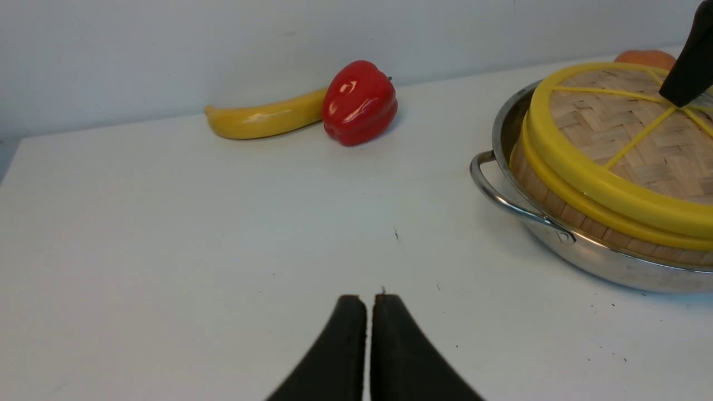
what's the gap in depth from pixel column 213, row 253 to pixel column 501, row 82
Options: 14.1 cm | 20.1 cm
20.1 cm
Let me know the depth of pixel column 49, row 42.
Options: 53.2 cm | 91.5 cm | 30.9 cm
53.2 cm
How far away from the viewer does pixel column 74, row 71 sit?
Options: 56.0 cm | 14.4 cm | 28.4 cm | 7.3 cm
56.0 cm
At what distance from the camera does pixel column 230, row 142 appear?
Options: 57.8 cm | 107.1 cm
57.8 cm
Give an estimate of the distance between pixel column 74, row 71 and pixel column 230, row 142.
Options: 11.3 cm | 18.4 cm | 30.2 cm | 49.3 cm
18.4 cm
Along the viewing direction, how far away is pixel column 463, row 227?
Options: 69.3 cm | 103.1 cm | 153.2 cm | 46.6 cm
46.6 cm
depth from camera for pixel column 147, row 361
Options: 63.3 cm | 105.7 cm | 37.9 cm
37.9 cm
